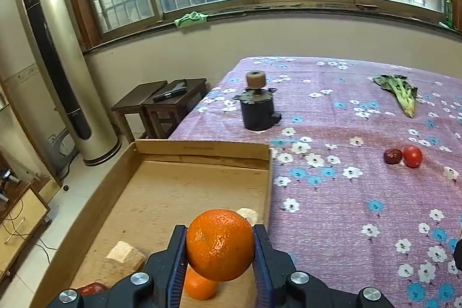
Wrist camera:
[INFO] the orange at 221,246 measured width: 3.0 centimetres
[INFO] Euclidean distance the green vegetable at 403,90 to the cardboard box at 161,183: 50.0 centimetres
[INFO] camera proximity the green vegetable vs the red tomato at 412,154: the red tomato
